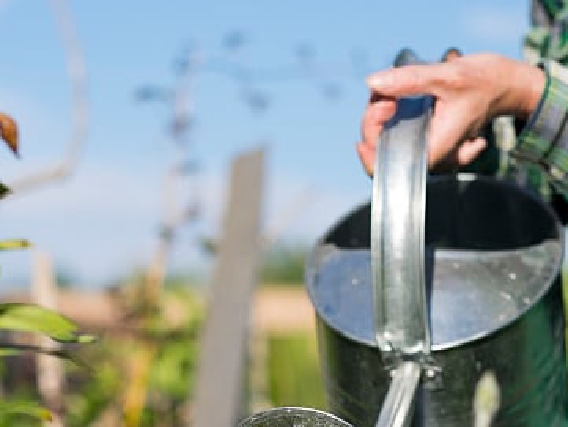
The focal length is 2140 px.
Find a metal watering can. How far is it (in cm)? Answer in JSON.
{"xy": [436, 349], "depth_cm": 154.3}
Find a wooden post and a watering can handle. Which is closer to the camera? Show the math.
Wooden post: at (227, 325), depth ≈ 288.1 cm
Watering can handle: at (400, 229), depth ≈ 147.1 cm
Depths: 147.1 < 288.1
Closer: watering can handle
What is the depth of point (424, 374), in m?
1.558
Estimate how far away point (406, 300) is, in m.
1.502
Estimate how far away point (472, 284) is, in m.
1.675
